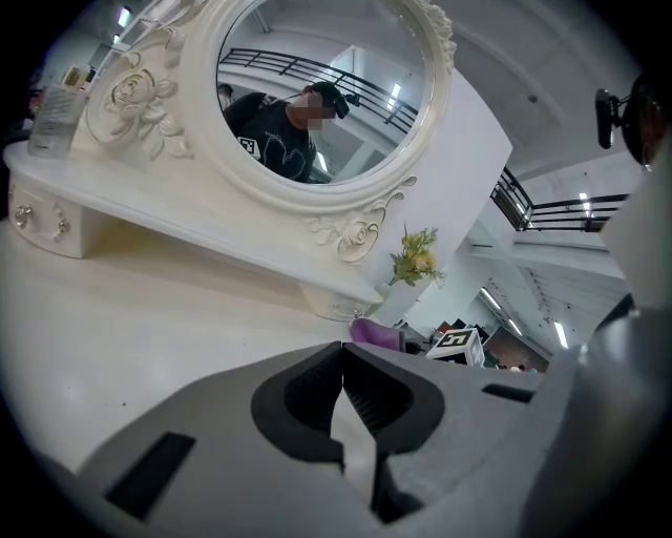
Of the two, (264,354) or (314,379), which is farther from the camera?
(264,354)

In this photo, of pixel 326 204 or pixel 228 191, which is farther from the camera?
pixel 326 204

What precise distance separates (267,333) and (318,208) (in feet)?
0.777

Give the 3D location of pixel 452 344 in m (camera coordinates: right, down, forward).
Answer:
(0.179, 0.124, 0.204)

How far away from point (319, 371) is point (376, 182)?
1.229 ft

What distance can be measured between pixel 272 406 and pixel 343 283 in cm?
30.3

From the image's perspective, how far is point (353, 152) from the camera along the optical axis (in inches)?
100.25

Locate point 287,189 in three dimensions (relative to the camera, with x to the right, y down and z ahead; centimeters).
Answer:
(-8.6, -12.8, 24.5)

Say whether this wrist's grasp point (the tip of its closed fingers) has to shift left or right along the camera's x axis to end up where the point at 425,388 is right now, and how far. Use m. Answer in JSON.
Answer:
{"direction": "right", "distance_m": 0.026}

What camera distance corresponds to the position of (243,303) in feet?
0.732

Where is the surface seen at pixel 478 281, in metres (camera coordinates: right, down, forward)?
(3.646, 0.397, 3.349)

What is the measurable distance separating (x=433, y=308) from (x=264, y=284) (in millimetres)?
4176

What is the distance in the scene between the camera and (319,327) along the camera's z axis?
0.996ft

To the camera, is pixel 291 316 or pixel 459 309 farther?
pixel 459 309

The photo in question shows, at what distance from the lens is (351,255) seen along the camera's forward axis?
43.3 cm

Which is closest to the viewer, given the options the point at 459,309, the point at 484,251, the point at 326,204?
the point at 326,204

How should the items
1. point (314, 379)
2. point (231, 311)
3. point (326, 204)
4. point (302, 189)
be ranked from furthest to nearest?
point (326, 204), point (302, 189), point (231, 311), point (314, 379)

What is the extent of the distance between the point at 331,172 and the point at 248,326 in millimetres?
3099

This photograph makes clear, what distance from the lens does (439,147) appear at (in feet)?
1.194

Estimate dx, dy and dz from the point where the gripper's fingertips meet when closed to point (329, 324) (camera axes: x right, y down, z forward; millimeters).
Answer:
(-29, 74, 225)

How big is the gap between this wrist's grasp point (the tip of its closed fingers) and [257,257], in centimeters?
14.7

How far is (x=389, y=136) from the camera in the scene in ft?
7.712

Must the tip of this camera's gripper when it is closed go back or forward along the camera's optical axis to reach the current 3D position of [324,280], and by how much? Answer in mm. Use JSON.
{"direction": "forward", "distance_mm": 172}

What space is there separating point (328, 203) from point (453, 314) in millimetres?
4655

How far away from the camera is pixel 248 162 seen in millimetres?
191

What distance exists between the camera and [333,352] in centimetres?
9.0

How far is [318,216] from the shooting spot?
320mm
